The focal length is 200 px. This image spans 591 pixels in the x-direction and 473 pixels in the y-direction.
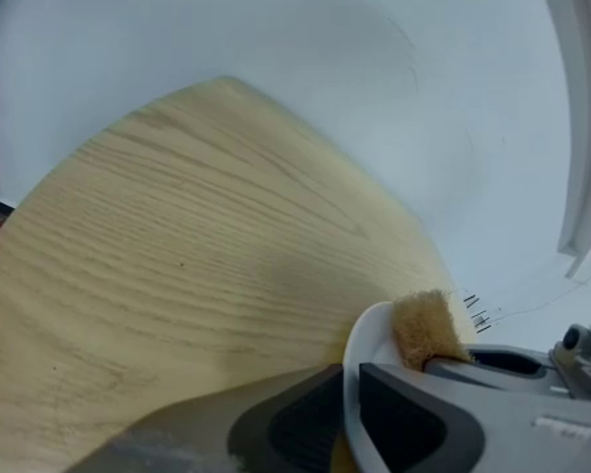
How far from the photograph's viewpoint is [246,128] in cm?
21.3

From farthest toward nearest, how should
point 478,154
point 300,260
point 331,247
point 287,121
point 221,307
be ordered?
point 478,154 > point 287,121 > point 331,247 > point 300,260 > point 221,307

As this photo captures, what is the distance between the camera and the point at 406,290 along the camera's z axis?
0.202 m

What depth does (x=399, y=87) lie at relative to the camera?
0.288 metres

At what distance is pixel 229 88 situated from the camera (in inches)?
10.01

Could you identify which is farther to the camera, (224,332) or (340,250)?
(340,250)

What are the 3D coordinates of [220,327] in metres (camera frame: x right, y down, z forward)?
(-0.037, 0.042, 0.089)

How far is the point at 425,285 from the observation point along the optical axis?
246 millimetres

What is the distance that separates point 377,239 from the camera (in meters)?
0.234

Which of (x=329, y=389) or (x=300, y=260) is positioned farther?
(x=300, y=260)

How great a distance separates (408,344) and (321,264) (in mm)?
94

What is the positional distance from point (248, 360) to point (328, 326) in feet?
0.185

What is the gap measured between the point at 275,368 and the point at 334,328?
50mm

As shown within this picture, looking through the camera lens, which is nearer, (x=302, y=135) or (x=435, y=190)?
(x=302, y=135)

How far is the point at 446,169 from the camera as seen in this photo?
0.393 m

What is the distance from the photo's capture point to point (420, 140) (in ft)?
1.163

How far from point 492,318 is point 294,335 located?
3.681ft

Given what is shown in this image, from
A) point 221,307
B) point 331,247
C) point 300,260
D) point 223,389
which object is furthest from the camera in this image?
point 331,247

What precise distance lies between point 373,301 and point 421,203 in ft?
1.481

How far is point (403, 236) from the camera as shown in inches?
11.95

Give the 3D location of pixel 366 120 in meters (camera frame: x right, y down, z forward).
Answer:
(0.125, -0.227, 0.343)

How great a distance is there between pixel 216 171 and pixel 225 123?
83 mm

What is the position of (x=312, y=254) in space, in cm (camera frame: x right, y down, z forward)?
(1.3, 1.4, 15.3)
